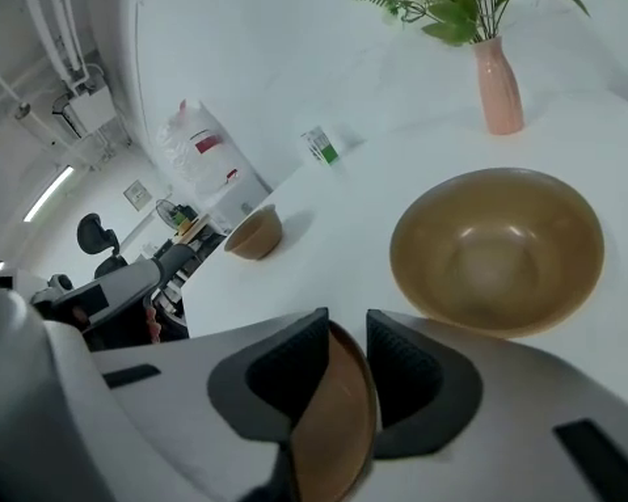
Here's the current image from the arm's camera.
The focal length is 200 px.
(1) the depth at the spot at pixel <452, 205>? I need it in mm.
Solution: 120 millimeters.
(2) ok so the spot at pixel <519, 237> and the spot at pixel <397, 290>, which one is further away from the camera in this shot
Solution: The spot at pixel <397, 290>.
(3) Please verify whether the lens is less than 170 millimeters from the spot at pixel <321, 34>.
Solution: No.
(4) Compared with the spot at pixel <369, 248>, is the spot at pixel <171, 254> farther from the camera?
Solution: Yes.
